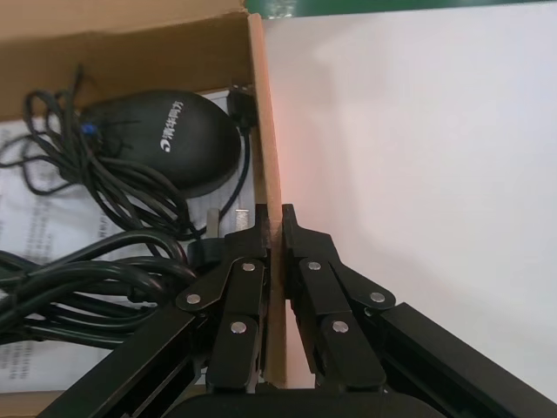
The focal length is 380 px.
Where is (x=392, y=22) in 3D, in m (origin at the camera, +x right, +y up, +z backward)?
(0.069, 0.115, -0.238)

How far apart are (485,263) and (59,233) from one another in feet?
0.76

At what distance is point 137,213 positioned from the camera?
0.19 m

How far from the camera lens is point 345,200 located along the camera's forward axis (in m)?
0.21

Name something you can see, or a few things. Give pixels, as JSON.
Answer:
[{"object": "thick coiled cable", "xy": [13, 297]}]

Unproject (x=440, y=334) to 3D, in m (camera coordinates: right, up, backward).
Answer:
(0.037, -0.029, -0.088)

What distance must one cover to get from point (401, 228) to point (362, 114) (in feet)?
0.23

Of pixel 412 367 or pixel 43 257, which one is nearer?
pixel 412 367

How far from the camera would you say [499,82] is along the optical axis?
0.682ft

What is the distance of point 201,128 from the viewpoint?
0.649ft

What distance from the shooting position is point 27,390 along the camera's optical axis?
18.2cm

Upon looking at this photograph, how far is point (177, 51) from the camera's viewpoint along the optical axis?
22.0 cm

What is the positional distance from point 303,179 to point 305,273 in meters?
0.12

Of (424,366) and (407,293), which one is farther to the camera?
(407,293)

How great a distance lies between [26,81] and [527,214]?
28.8cm

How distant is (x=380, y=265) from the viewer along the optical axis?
197mm

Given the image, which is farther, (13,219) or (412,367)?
(13,219)

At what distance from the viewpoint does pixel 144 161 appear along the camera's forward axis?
0.618 feet
